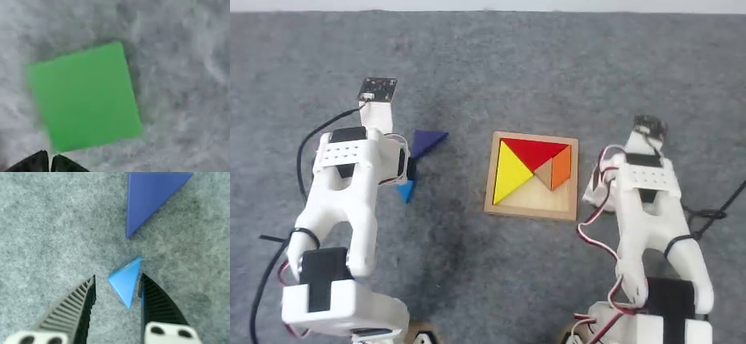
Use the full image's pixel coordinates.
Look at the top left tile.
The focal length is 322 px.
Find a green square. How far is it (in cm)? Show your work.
Position in the image: (85, 97)
Edge pixels: (38, 111), (131, 87)
Apparent size = sqrt((131 - 38)^2 + (111 - 87)^2) = 96 px
Actual size ≈ 3.5 cm
Depth = focal length * actual size / apparent size = 322 * 3.5 / 96 = 11.7 cm
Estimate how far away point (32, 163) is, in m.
0.118
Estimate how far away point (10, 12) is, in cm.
11.8
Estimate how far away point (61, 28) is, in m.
0.119
